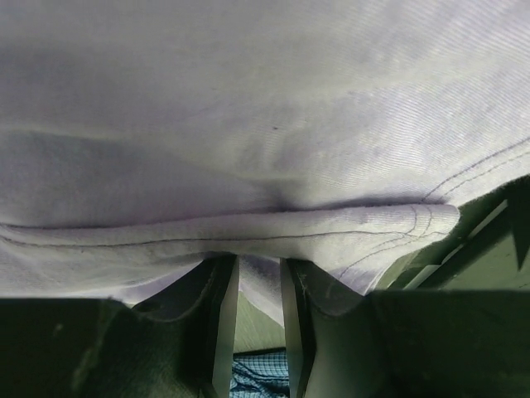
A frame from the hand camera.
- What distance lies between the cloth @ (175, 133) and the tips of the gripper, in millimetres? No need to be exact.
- Approx. 74 millimeters
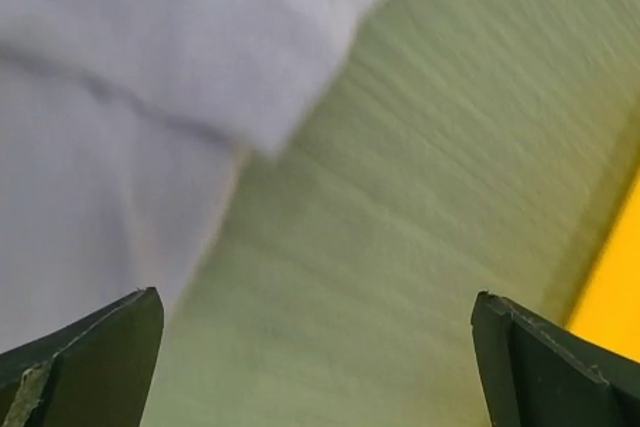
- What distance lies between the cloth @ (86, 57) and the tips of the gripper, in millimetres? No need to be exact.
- Approx. 97 millimeters
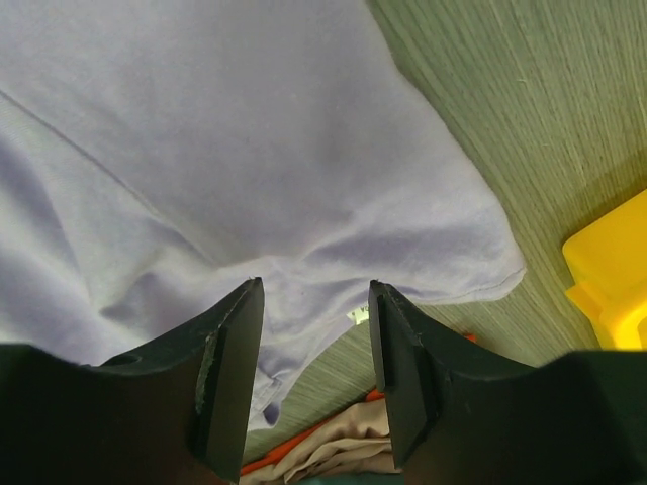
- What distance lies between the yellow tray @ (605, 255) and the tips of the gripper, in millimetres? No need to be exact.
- Approx. 167 millimeters
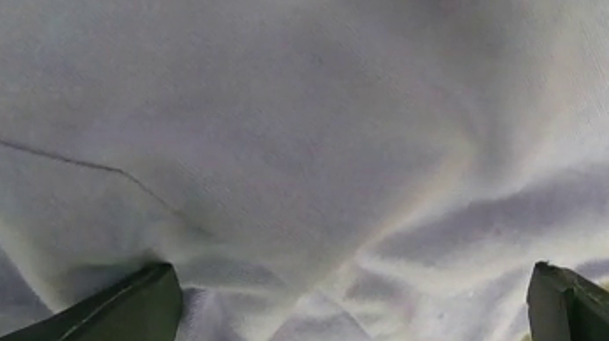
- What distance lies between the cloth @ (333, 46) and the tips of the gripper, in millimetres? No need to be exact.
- Approx. 50 millimeters
